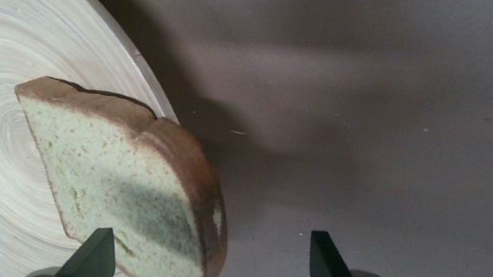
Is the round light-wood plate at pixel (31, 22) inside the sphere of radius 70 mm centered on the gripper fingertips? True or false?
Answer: False
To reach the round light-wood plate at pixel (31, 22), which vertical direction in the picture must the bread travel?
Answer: Up
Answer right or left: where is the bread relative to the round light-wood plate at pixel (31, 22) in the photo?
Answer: Right
